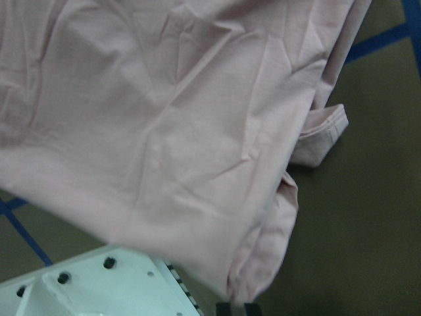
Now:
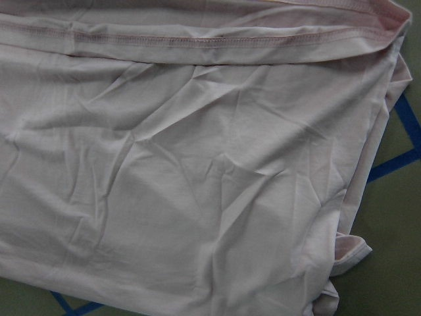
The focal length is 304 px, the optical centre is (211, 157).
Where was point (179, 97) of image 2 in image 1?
out of view
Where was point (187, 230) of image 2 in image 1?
[136, 108]
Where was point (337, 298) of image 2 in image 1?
[299, 190]
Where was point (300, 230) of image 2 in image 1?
[267, 106]
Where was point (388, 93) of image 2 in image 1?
out of view
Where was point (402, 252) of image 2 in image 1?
[376, 141]
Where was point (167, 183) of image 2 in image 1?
[114, 45]
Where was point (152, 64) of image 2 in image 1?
out of view
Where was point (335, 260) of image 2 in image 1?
[303, 143]
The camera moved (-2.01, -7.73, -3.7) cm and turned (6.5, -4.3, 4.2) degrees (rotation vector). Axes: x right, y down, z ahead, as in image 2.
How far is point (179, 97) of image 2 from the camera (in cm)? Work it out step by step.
Match in image 1: out of view, so can't triangulate
Estimated depth ≈ 25.9 cm
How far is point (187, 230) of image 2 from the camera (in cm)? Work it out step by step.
Match in image 1: (136, 108)
Lens distortion: small
Corrected for the turn = (136, 108) rotated by (-6.5, 4.3, -4.2) degrees = (158, 148)
Disparity in y = 148 - 230 = -82 px
Pixels from centre = 148 - 157 = -9 px
Depth = (focal length * move down - pixels from centre * move ahead) / disparity = (304 * (-7.73) - (-9) * (-3.7)) / (-82) = (-2349.92 - 33.3) / (-82) = -2383.22 / (-82) = 29.1 cm
